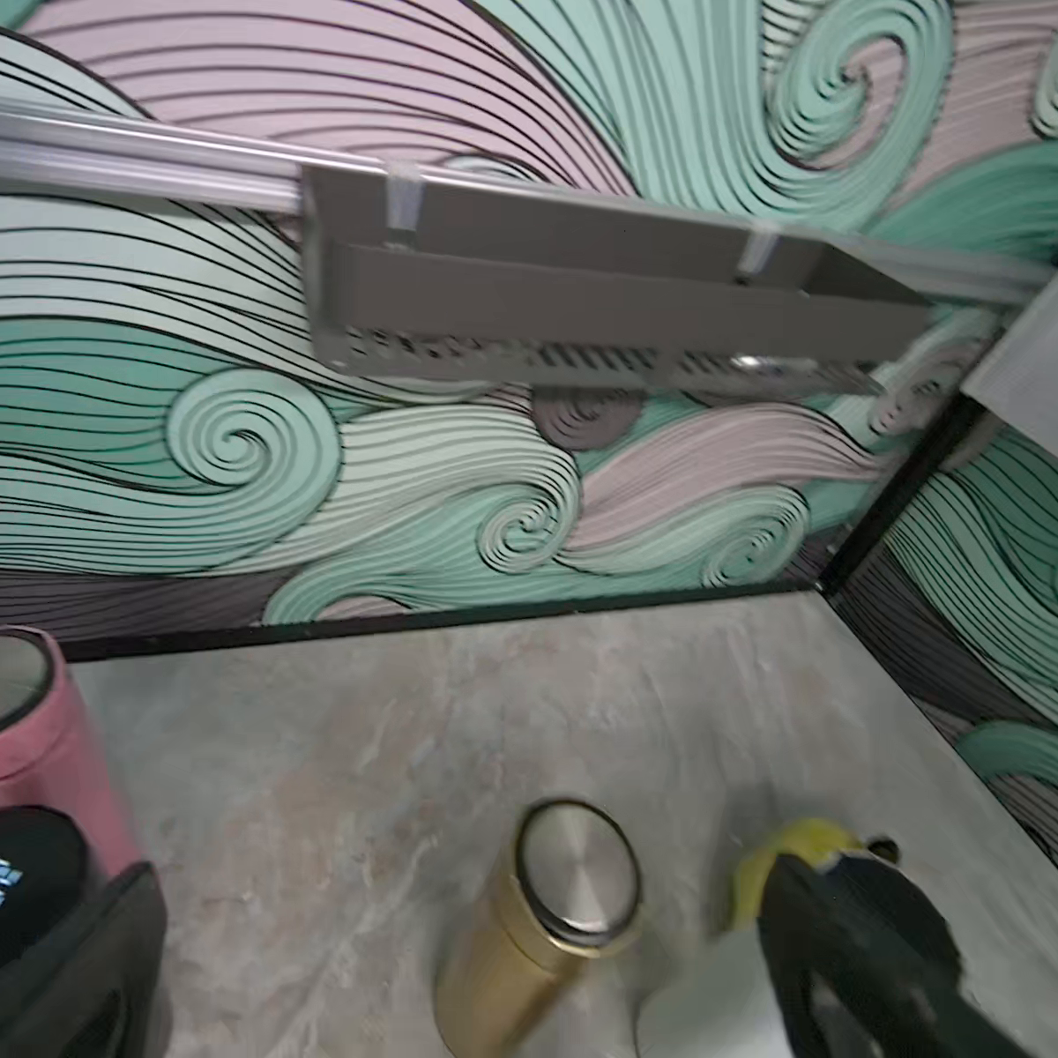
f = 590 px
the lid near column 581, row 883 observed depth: 25.5cm
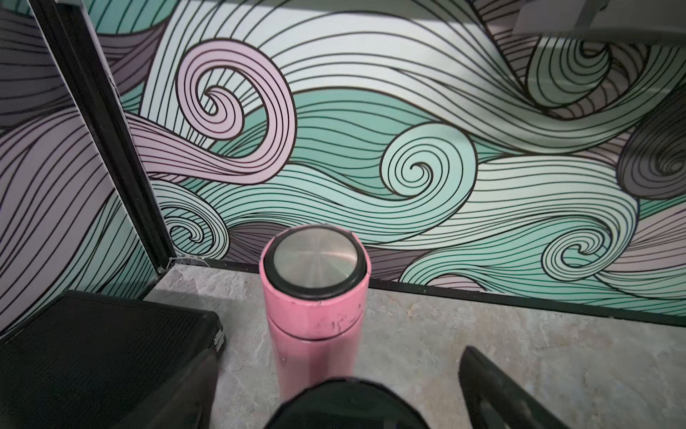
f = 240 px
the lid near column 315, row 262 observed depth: 13.6cm
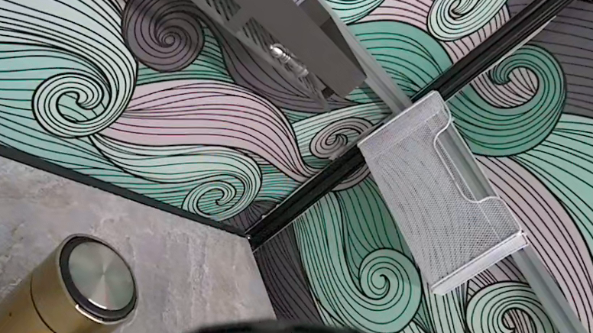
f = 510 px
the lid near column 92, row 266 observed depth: 33.2cm
